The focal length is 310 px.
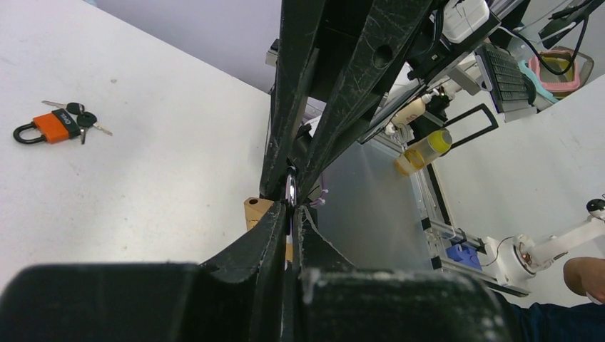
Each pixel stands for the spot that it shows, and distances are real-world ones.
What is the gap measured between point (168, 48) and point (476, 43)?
620 mm

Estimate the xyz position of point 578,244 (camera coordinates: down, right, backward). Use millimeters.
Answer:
(184, 737, -810)

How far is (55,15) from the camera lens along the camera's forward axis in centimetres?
57.3

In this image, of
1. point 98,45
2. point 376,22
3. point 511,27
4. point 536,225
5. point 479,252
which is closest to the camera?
point 376,22

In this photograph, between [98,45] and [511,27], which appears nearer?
[98,45]

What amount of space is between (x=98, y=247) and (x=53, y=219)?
0.067m

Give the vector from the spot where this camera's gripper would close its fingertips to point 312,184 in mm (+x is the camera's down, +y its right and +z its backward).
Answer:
(-12, 11, -1)

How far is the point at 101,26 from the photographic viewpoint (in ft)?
2.034

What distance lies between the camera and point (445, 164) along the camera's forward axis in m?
2.823

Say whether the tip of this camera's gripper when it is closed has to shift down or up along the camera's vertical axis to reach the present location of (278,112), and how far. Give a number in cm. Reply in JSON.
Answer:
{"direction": "up", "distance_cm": 4.6}

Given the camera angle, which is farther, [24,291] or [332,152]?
[332,152]

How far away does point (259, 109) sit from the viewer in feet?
2.490

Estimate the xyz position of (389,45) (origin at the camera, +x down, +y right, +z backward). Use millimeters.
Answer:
(-55, 38, -131)

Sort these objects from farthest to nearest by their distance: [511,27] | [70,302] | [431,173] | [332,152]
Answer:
[431,173], [511,27], [332,152], [70,302]

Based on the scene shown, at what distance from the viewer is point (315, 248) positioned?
9.0 centimetres

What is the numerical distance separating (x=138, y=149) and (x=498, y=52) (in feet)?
2.610

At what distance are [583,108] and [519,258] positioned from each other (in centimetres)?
181.9

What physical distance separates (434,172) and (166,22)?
106.91 inches

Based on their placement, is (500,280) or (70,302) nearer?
(70,302)

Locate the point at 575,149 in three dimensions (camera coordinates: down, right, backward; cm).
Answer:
(-16.2, 178.9, -198.6)

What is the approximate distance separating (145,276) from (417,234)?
2.945 feet

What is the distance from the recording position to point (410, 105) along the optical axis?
115.0 cm

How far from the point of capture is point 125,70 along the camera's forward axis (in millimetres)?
596

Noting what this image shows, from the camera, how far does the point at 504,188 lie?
2.294m

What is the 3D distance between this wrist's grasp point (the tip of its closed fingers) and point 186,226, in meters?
0.399

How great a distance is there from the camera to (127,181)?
19.11 inches

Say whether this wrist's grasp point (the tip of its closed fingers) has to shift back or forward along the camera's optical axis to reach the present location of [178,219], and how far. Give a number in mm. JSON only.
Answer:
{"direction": "forward", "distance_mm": 348}
